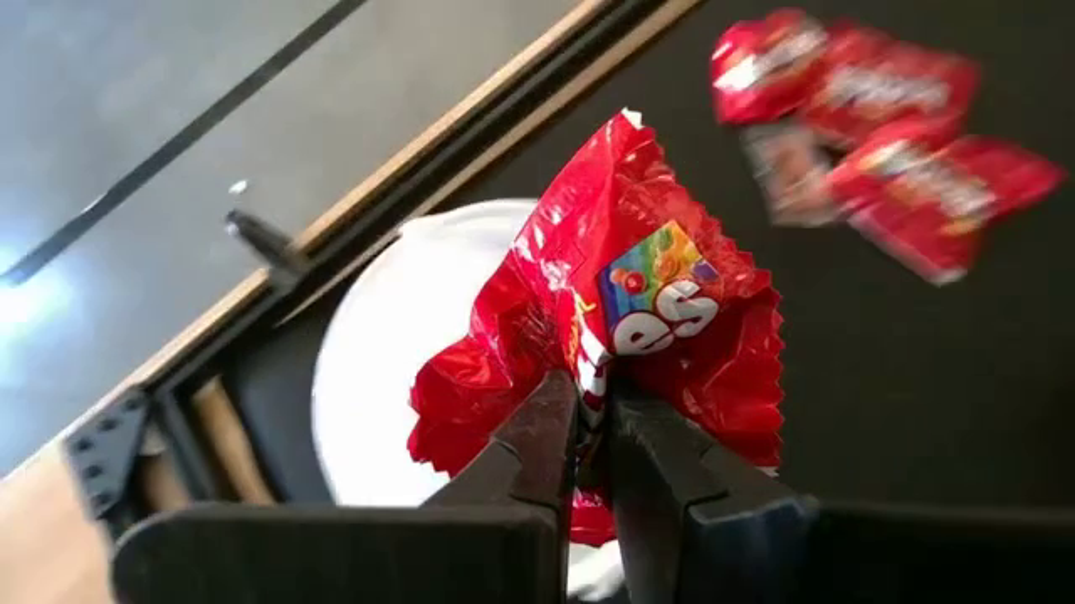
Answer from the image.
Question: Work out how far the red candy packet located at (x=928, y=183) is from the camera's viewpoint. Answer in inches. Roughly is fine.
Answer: 11 in

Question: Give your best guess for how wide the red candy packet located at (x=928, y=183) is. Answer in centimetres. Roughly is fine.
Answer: 8 cm

